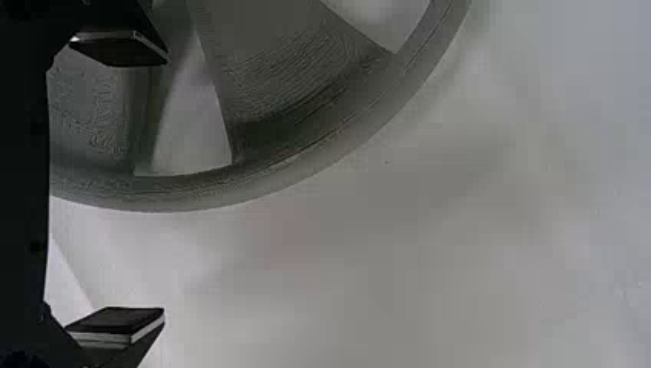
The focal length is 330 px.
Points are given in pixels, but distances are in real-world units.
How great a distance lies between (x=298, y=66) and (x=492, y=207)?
0.392ft

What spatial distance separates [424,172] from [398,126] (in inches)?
1.07

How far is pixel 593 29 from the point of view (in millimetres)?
168

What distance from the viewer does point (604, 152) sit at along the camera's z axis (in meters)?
0.17

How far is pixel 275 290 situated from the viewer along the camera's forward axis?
173 mm

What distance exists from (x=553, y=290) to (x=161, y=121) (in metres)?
0.22

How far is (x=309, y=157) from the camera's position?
13.3 centimetres

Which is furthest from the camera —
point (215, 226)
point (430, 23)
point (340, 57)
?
point (215, 226)

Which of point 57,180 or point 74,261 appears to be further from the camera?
point 74,261

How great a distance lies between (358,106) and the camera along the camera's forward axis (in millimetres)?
134

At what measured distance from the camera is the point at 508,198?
169mm

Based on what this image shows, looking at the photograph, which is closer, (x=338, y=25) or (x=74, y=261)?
(x=338, y=25)

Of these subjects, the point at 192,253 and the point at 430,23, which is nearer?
the point at 430,23

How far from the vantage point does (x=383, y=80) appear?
13.3 centimetres

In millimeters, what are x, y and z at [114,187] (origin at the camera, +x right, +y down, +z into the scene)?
(-91, 0, 141)

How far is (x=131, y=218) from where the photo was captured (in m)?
0.17

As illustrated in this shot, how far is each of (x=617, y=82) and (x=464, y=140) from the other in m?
0.08

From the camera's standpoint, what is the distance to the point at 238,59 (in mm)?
155

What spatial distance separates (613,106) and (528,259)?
0.09m

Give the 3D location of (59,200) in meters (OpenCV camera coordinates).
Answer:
(-0.143, 0.007, 0.175)

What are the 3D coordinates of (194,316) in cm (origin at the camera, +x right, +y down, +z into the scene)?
(-7.1, 6.9, 17.5)

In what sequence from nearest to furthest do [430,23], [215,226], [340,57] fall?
[430,23] → [340,57] → [215,226]

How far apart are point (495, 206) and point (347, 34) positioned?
0.11 m
